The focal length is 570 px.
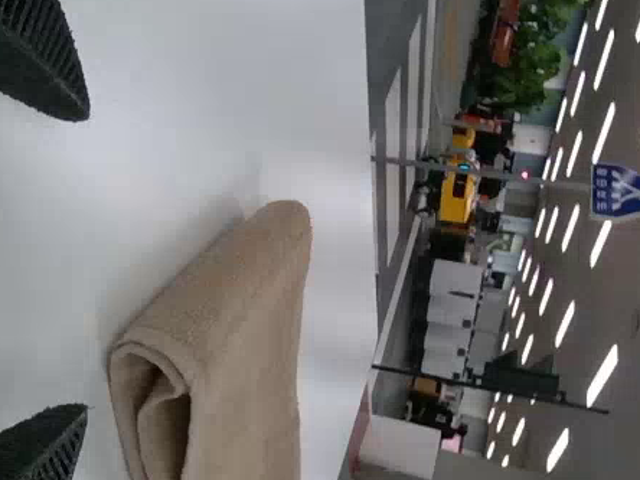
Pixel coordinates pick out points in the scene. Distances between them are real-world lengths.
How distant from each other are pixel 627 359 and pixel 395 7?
430.6 cm

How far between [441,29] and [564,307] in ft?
15.606

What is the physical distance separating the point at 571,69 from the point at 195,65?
1181.0cm

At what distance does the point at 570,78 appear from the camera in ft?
34.954

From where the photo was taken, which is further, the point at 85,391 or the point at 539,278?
the point at 539,278

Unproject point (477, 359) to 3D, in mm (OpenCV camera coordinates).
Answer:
(2767, 2106, 9894)

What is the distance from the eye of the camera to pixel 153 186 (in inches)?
11.33

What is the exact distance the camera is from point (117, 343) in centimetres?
26.9

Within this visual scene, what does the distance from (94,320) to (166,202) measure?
0.075 metres

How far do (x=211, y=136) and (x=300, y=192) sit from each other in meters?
0.177

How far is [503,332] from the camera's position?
979.4cm

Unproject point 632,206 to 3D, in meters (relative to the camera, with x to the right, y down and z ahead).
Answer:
(1.779, -0.188, 3.239)

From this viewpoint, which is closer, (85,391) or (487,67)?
(85,391)

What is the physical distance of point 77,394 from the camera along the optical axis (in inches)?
9.96

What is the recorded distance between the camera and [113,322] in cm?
27.2

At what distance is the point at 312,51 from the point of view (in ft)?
1.538

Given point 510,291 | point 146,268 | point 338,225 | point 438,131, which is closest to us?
point 146,268

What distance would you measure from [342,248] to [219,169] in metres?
0.342

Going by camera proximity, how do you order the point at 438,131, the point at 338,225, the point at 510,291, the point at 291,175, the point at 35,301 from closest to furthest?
the point at 35,301
the point at 291,175
the point at 338,225
the point at 438,131
the point at 510,291

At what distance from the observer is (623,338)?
622.6cm

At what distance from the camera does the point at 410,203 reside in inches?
283.67

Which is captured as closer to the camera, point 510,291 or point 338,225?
point 338,225

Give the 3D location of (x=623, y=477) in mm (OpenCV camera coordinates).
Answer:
(2923, 2295, 5358)
